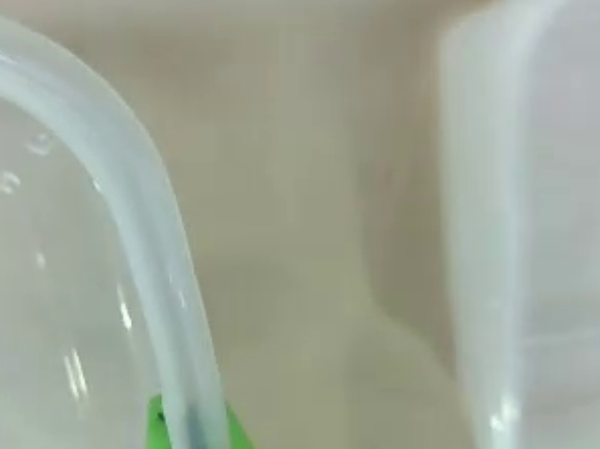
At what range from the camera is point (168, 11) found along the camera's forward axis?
0.250 meters

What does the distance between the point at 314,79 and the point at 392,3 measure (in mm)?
41

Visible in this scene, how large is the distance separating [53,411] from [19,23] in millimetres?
148

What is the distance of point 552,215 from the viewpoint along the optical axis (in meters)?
0.287

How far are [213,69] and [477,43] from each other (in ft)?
0.325

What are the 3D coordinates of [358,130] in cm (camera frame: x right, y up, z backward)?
(2.2, 3.5, -26.9)

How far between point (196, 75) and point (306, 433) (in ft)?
0.504

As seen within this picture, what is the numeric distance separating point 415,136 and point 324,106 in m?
0.036

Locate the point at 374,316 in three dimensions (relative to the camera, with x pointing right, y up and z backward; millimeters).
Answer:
(30, -36, -291)

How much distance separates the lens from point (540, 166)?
28.1cm

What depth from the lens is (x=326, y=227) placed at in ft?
0.913

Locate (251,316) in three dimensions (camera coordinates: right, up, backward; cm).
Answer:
(-1.9, -3.6, -28.5)

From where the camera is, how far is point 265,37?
25.7cm

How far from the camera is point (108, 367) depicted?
263 millimetres

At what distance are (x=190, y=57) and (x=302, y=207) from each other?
6.9 centimetres

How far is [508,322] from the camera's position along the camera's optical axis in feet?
0.976

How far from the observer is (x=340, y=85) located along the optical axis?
0.867ft

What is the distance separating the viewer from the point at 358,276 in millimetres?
285
